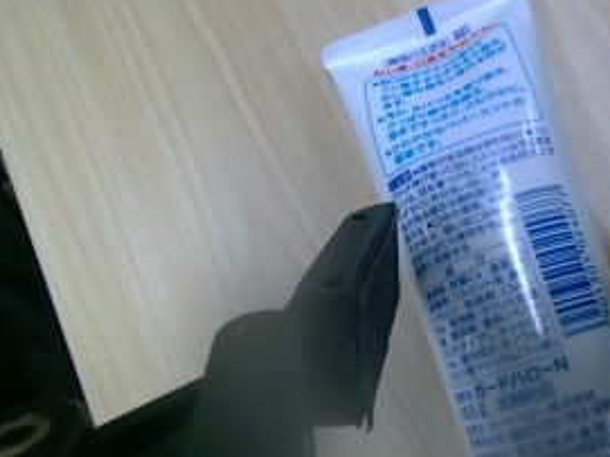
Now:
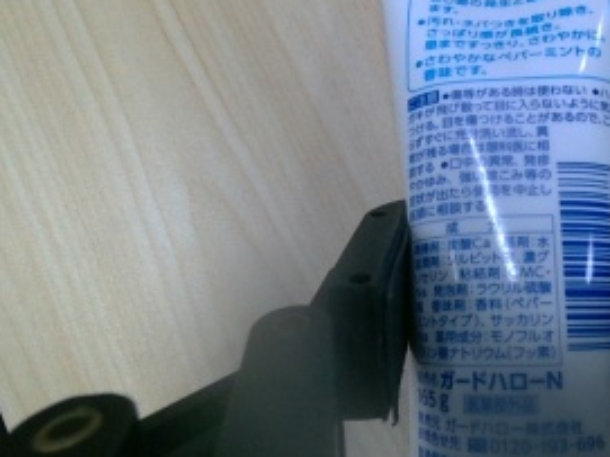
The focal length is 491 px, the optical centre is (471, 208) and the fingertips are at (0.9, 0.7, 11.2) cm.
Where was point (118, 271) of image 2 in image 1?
[189, 294]
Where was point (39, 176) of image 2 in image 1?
[126, 215]
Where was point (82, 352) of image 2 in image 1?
[158, 363]
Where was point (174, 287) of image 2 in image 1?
[235, 307]
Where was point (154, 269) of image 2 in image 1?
[218, 292]
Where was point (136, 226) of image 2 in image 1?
[204, 255]
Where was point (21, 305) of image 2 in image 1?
[109, 323]
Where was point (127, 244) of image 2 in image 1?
[196, 271]
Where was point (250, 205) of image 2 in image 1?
[298, 238]
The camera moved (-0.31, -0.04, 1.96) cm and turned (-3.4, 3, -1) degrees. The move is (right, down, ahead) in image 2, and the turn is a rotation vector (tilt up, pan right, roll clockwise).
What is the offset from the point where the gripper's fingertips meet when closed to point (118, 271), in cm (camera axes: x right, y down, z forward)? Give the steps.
In image 1: (189, 294)
Lens distortion: small
With the camera's turn undone = (189, 294) rotated by (3.4, -3, 1) degrees = (155, 261)
Disparity in x = 155 - 118 = 37 px
Pixels from centre = 155 - 471 = -316 px
Depth = (focal length · move right - pixels from centre · move ahead) / disparity = (491 · (-0.31) - (-316) · 1.96) / 37 = (-152.21 - (-619.36)) / 37 = 467.15 / 37 = 12.6 cm
Right of the camera = (x - centre x) · depth / focal length = (118 - 471) · 12.6 / 491 = -9.1 cm
Down from the camera = (y - centre y) · depth / focal length = (271 - 208) · 12.6 / 491 = 1.6 cm
From the fingertips = (right, down, depth) - fingertips = (-9.1, 1.6, 12.6) - (0.9, 0.7, 11.2) = (-10.0, 0.9, 1.4) cm
Is that point where the fingertips would close? no
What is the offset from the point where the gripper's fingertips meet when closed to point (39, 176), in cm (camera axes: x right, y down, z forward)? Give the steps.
In image 1: (126, 215)
Lens distortion: small
With the camera's turn undone = (126, 215) rotated by (3.4, -3, 1) degrees = (86, 179)
Disparity in x = 86 - 39 = 47 px
Pixels from centre = 86 - 471 = -385 px
Depth = (focal length · move right - pixels from centre · move ahead) / disparity = (491 · (-0.31) - (-385) · 1.96) / 47 = (-152.21 - (-754.6)) / 47 = 602.39 / 47 = 12.8 cm
Right of the camera = (x - centre x) · depth / focal length = (39 - 471) · 12.8 / 491 = -11.3 cm
Down from the camera = (y - centre y) · depth / focal length = (176 - 208) · 12.8 / 491 = -0.8 cm
From the fingertips = (right, down, depth) - fingertips = (-11.3, -0.8, 12.8) - (0.9, 0.7, 11.2) = (-12.2, -1.5, 1.6) cm
Is that point where the fingertips would close? no
